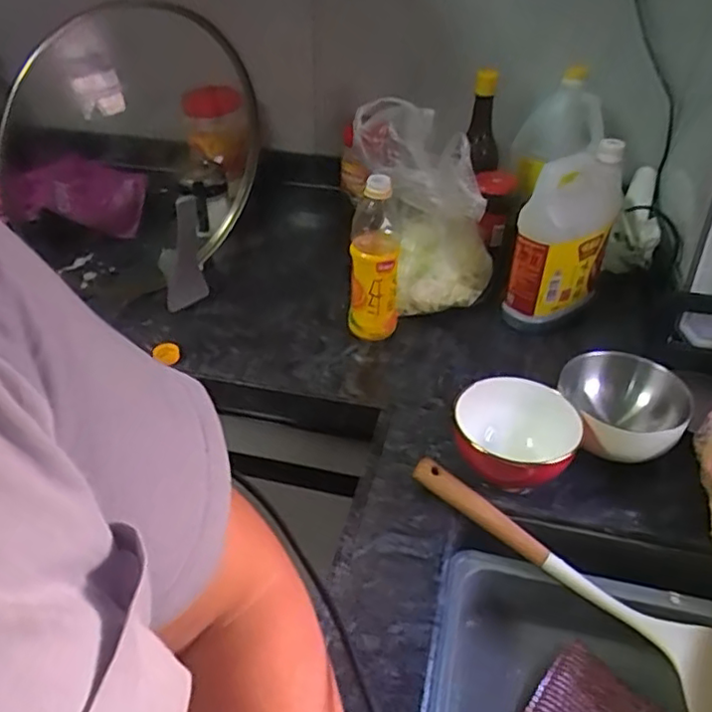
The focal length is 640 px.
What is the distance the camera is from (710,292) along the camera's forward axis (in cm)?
77.1

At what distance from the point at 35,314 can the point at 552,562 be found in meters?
0.516

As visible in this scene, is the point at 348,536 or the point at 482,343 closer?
the point at 348,536

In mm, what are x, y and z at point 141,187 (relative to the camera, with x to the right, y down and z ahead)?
(-376, -296, 1118)

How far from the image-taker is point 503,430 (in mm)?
652

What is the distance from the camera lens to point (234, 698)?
29.7 centimetres

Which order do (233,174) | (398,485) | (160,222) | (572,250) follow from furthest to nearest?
(160,222) → (233,174) → (572,250) → (398,485)

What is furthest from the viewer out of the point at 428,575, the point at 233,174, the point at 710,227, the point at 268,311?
the point at 233,174

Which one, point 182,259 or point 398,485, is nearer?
point 398,485

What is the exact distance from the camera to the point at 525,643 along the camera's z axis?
61.2cm

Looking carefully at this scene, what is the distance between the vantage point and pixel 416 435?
0.693m

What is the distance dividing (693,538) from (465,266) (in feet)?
1.519

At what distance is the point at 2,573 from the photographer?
6.61 inches

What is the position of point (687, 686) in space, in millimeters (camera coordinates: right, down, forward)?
(285, 284, 547)

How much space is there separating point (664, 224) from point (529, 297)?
0.344m

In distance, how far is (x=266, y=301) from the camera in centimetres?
92.8

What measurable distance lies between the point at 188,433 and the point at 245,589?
90mm

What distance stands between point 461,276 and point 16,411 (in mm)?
793

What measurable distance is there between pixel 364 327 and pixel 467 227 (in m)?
0.200

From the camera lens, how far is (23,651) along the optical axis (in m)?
0.163

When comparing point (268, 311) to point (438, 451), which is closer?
point (438, 451)

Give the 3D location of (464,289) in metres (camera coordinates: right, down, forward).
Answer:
(0.154, -0.094, 0.904)

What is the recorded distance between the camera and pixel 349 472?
2.772 feet
